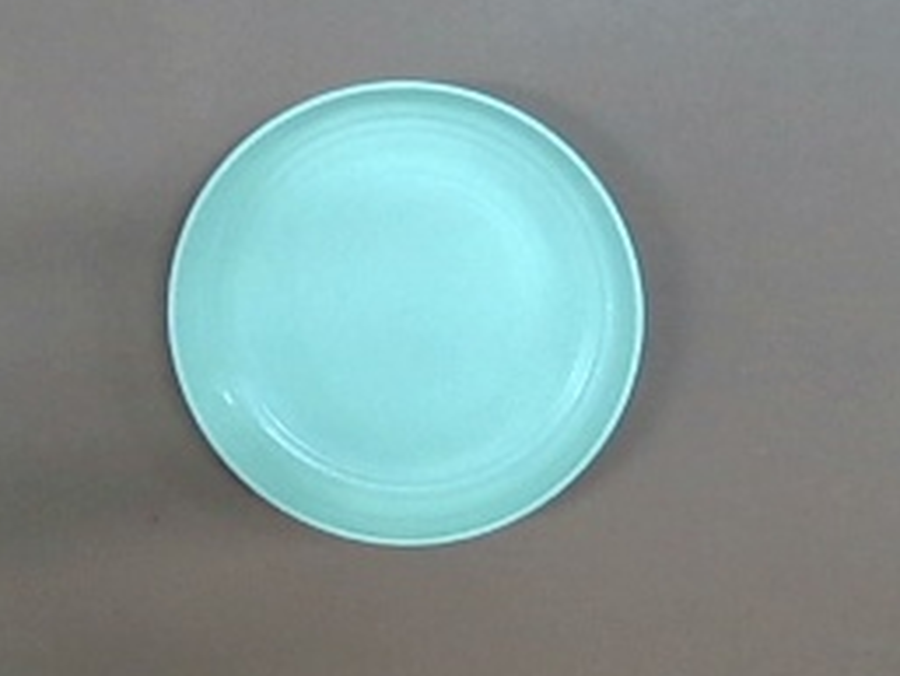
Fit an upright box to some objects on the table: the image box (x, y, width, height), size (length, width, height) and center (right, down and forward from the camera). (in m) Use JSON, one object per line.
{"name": "turquoise plate", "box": [168, 81, 476, 465], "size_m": [0.193, 0.193, 0.018], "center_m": [-0.018, -0.009, 0.580]}

